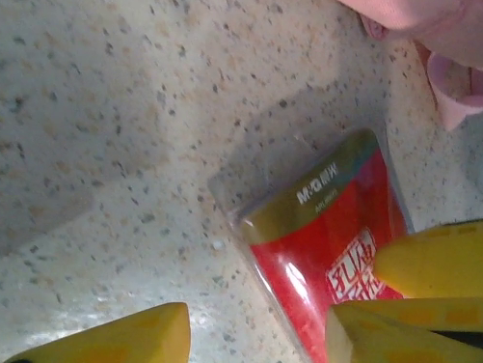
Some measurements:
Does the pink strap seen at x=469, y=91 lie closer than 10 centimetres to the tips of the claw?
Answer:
no
